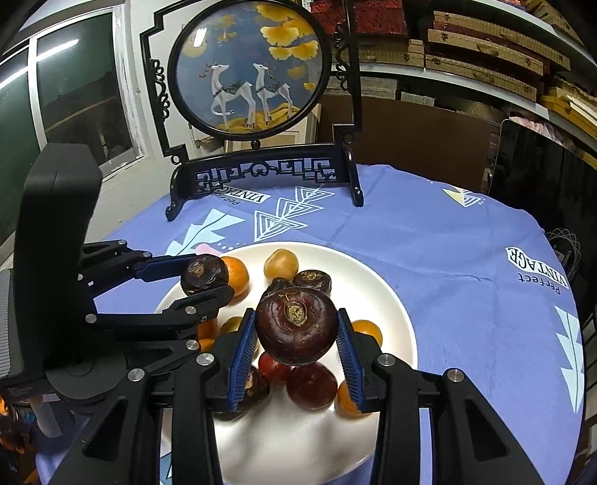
> Taking 40 cm as the threshold, is the white plate seen at (391, 296) beyond it from the camera? True or false?
false
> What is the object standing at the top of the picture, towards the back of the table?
It is a round decorative panel depicting two white deer, mounted in an ornate black stand.
> Camera-to-surface at (336, 207) range, in cm? Just the number.
41.2
> How far apart are the surface at (152, 352) and the white plate seen at (391, 296) in real space, point to point, in cm? Just the number.
20.0
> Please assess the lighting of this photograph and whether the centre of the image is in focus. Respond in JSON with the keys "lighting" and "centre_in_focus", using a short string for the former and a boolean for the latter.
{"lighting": "adequate indoor lighting", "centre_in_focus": true}
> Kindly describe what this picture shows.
The picture shows black gripper jaws with blue inner pads around a dark brown, round, fruit-like object above a white plate of similar dark, red and orange items, on a table with a patterned blue-violet cloth, with a decorative panel and shelves of boxes behind.
